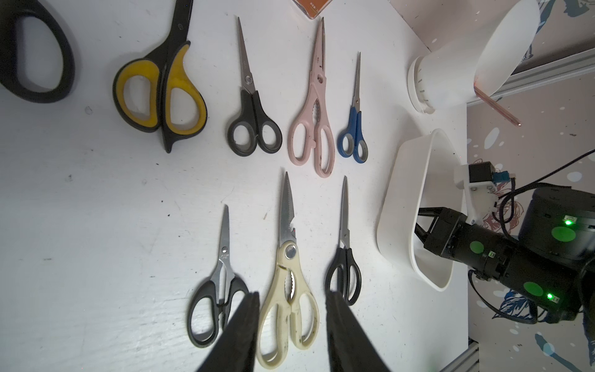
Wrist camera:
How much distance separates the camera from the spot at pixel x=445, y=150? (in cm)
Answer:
39.4 cm from the camera.
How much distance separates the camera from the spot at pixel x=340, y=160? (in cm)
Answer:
31.1 cm from the camera.
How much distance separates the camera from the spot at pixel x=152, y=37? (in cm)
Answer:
18.0 cm from the camera.
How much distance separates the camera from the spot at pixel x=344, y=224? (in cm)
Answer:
30.4 cm from the camera.
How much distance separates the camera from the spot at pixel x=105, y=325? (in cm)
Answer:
15.4 cm from the camera.
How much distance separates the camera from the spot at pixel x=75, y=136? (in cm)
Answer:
15.0 cm from the camera.
